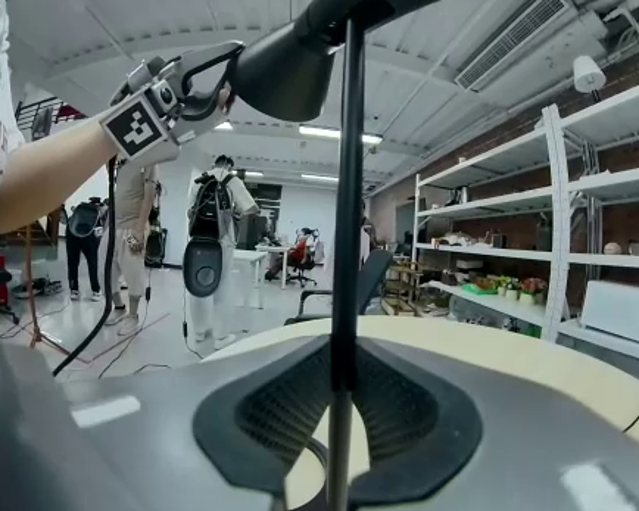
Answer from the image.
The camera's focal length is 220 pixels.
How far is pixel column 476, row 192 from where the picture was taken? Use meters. It's about 2.276 m away.
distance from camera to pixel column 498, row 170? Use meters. Around 1.686 m.
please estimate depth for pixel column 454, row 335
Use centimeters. Close to 64.0 cm.
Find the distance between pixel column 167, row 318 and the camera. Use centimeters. It's about 239.7 cm away.
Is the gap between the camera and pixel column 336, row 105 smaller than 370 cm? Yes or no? yes
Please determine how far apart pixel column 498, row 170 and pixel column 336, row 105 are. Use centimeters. I'd say 218.7 cm.
